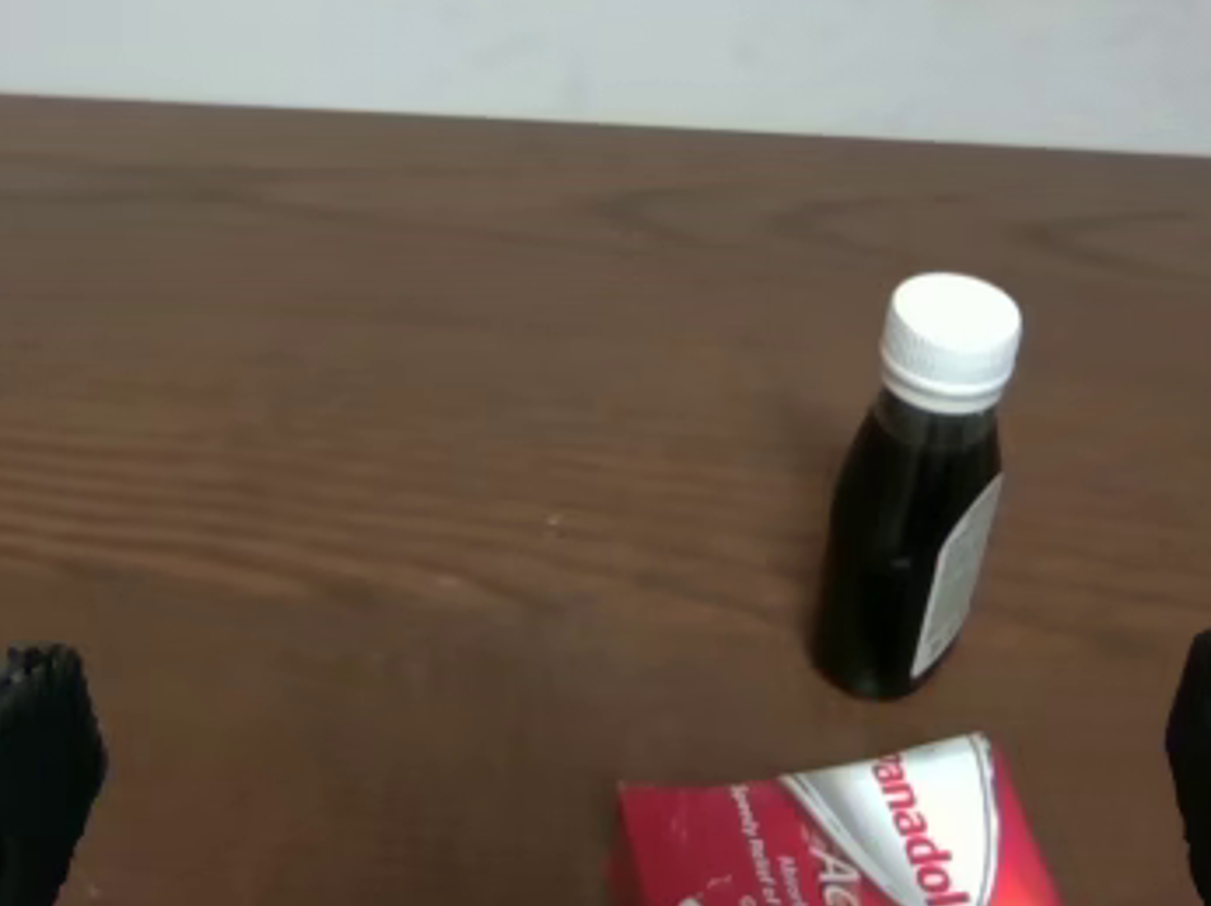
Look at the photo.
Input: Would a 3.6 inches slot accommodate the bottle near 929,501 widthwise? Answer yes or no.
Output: yes
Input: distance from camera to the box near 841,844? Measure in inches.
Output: 9.0 inches
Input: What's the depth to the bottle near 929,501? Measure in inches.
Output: 10.6 inches
